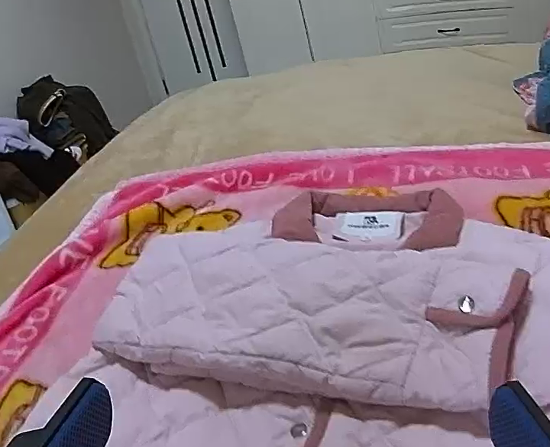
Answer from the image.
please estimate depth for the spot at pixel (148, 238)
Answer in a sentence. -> As far as I can tell, the spot at pixel (148, 238) is 75.0 centimeters from the camera.
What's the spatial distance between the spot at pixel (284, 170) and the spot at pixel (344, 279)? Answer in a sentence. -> The spot at pixel (284, 170) and the spot at pixel (344, 279) are 44.2 centimeters apart.
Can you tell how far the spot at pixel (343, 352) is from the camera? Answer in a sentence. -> The camera's distance to the spot at pixel (343, 352) comes out to 36.7 centimeters.
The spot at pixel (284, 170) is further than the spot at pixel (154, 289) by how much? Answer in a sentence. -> The depth gap between the spot at pixel (154, 289) and the farther spot at pixel (284, 170) is 33.3 centimeters.
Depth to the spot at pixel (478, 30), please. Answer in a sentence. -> Measured from the camera, the spot at pixel (478, 30) is 233.8 centimeters away.
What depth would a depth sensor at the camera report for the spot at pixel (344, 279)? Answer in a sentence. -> The spot at pixel (344, 279) has a depth from the camera of 42.5 centimeters.
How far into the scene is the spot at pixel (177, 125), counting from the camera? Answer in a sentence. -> The spot at pixel (177, 125) lies at roughly 137.1 centimeters from the camera.
